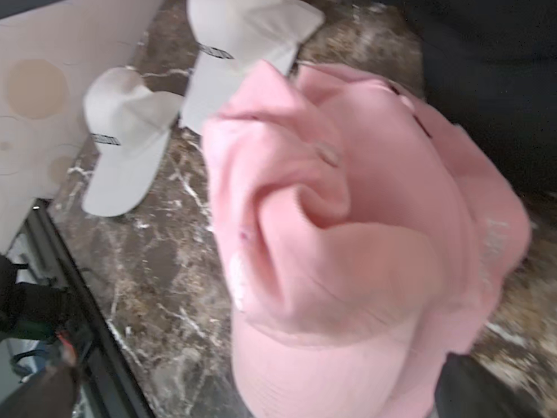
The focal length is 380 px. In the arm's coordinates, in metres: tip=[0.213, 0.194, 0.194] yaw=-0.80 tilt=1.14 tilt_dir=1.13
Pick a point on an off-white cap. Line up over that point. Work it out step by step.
Off-white cap: pixel (132, 114)
Spot straight below the gripper: (452, 399)
Gap right in the picture ≈ -0.298 m
Gap up in the picture ≈ 0.293 m
Picture right, in the arm's axes = (cos(yaw), sin(yaw)) = (cos(-0.80), sin(-0.80)) = (0.697, -0.717)
Picture up, in the arm's axes = (-sin(yaw), cos(yaw)) = (0.717, 0.697)
Move = gap right × picture right + gap up × picture up = -0.298 × (0.697, -0.717) + 0.293 × (0.717, 0.697) = (0.002, 0.418) m
New position = tip + move = (0.213, 0.194) + (0.002, 0.418) = (0.215, 0.612) m
Length of the move = √(0.002² + 0.418²) = 0.418 m
Lined up to begin with (within 0.02 m)? 0.418 ≥ 0.02, so no
